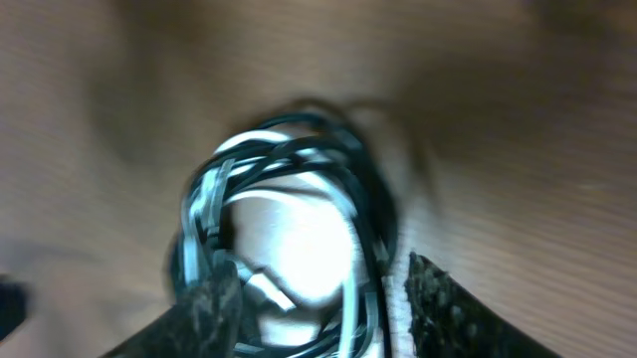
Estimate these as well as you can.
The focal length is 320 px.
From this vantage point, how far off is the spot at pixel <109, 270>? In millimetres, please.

203 mm

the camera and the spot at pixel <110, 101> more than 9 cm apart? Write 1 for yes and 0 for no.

1

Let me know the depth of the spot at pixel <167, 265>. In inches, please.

7.3 in

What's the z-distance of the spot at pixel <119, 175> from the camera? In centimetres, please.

18.8 cm

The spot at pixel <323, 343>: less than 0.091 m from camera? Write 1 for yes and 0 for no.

0

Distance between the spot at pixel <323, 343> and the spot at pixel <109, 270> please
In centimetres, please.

14.2 cm

